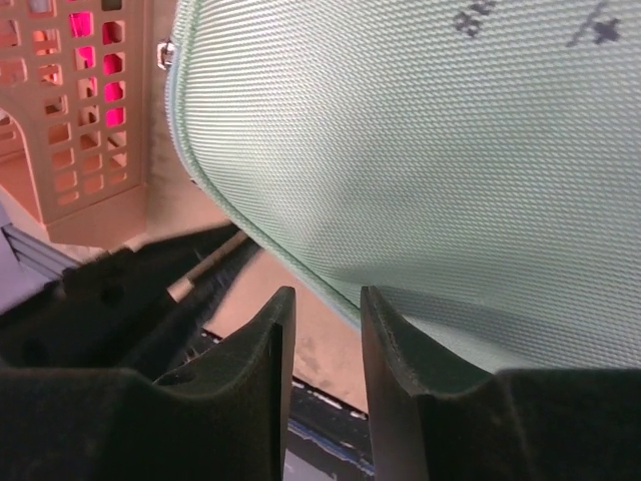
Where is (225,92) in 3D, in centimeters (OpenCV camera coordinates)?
(-3.1, -4.8, 14.4)

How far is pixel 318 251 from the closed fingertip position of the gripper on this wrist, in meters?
0.015

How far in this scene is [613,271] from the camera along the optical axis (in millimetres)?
102

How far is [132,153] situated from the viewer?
347 millimetres

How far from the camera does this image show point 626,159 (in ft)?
0.294

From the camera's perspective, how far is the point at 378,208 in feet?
0.435

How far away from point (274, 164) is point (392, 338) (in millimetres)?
77

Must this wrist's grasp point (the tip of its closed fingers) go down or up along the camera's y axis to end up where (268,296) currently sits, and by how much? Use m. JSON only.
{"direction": "down", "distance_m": 0.027}

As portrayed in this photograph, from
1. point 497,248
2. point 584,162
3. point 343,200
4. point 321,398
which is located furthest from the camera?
point 321,398

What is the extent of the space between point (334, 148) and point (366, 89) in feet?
0.069

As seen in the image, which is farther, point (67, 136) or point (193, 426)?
point (67, 136)

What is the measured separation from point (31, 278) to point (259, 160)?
2.513 feet

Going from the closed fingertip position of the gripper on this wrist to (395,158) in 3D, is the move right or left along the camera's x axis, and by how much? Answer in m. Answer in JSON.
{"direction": "right", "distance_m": 0.018}

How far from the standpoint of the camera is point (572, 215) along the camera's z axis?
0.102 metres

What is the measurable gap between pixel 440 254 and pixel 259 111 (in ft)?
0.236

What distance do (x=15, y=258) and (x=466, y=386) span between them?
0.858 metres

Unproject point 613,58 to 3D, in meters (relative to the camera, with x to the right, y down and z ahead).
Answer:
(0.057, -0.035, 0.082)

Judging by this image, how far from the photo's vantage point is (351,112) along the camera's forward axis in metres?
0.123

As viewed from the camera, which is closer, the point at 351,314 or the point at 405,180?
the point at 405,180

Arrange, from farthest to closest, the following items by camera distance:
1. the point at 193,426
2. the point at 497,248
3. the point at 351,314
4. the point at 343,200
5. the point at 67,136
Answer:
the point at 67,136, the point at 351,314, the point at 343,200, the point at 497,248, the point at 193,426

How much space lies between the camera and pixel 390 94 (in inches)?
4.50

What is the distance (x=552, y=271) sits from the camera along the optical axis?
111mm

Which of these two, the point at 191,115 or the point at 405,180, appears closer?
the point at 405,180

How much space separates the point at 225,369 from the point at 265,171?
8.7 centimetres

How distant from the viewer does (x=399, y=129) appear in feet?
0.385

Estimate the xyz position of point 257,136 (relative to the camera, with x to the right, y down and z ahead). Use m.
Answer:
(-0.021, -0.034, 0.145)

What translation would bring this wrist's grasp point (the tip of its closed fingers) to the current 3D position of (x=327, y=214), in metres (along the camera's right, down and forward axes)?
(0.000, -0.026, -0.005)
